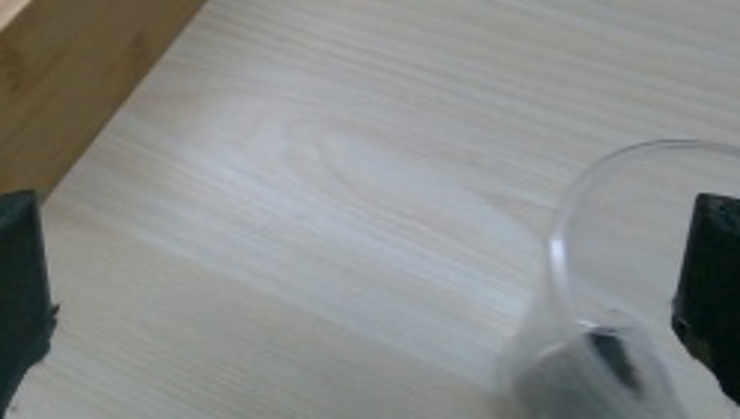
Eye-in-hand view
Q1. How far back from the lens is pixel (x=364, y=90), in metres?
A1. about 0.273 m

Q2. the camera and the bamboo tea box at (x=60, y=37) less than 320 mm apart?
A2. yes

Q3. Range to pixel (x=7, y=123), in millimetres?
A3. about 202 mm

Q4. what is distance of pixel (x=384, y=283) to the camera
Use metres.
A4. about 0.232 m

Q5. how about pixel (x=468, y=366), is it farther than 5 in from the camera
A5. yes

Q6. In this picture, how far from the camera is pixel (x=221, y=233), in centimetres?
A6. about 23.7 cm

